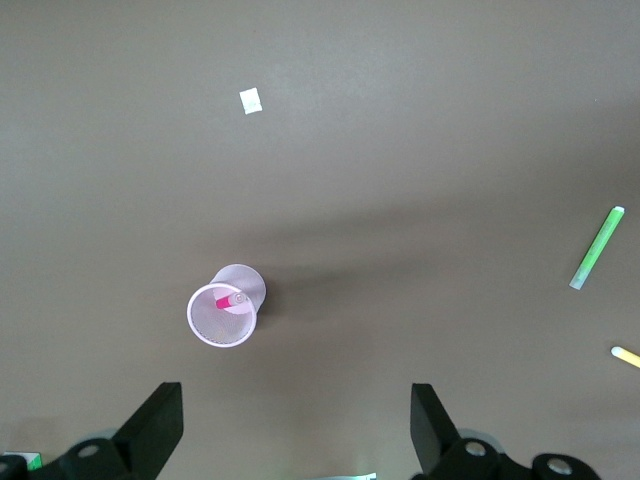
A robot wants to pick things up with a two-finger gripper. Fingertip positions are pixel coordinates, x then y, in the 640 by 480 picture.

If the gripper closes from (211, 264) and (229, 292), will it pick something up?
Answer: Yes

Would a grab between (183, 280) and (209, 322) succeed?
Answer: No

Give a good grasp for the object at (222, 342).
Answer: [[191, 286], [231, 309]]

